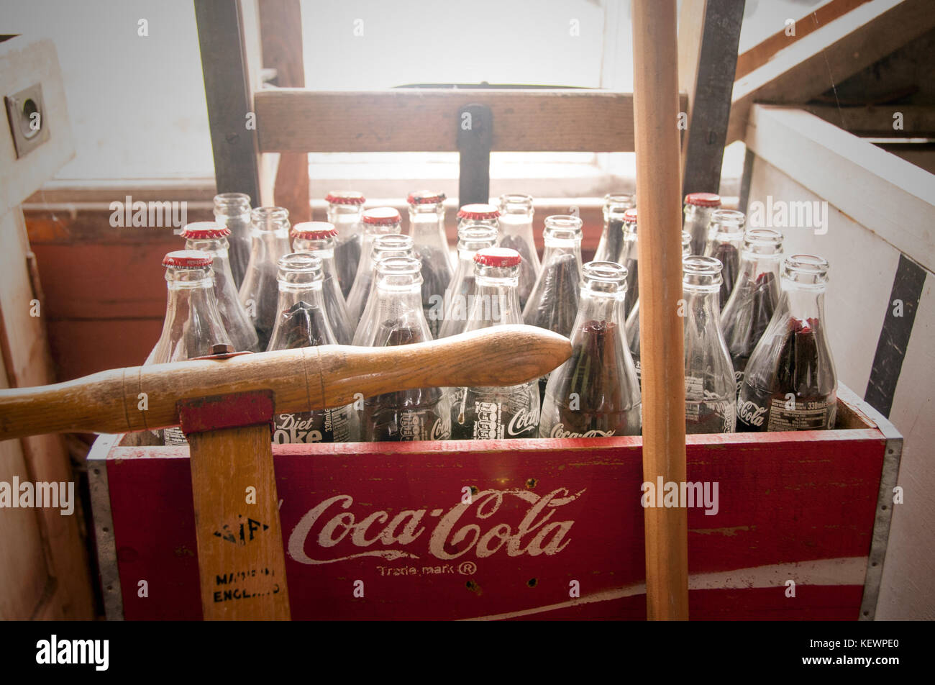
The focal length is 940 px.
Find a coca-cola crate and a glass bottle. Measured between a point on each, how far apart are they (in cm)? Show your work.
Coca-cola crate: at (520, 528), depth ≈ 55.3 cm
Glass bottle: at (495, 401), depth ≈ 59.4 cm
Difference in the image plane ≈ 7.4 cm
Depth difference = 59.4 - 55.3 = 4.1 cm
Straight-line distance = sqrt(difference in the image plane^2 + depth difference^2) = sqrt(7.4^2 + 4.1^2) = 8.5 cm
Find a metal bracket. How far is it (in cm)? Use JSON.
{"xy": [474, 152], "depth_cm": 75.4}
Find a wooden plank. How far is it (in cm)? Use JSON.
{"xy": [439, 118], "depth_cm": 74.6}
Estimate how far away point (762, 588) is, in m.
0.575
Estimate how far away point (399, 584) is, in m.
0.557
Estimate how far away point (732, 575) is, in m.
0.570
